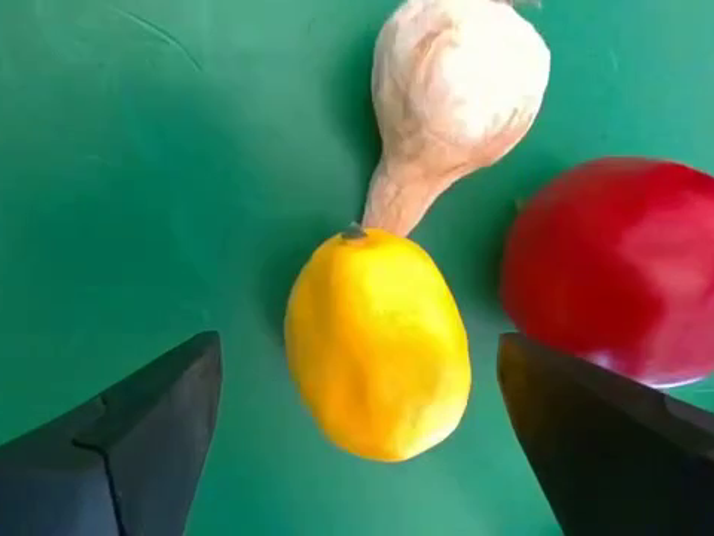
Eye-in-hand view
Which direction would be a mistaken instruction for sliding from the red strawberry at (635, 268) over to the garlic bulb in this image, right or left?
Right.
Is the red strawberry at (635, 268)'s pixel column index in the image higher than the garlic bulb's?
Yes.
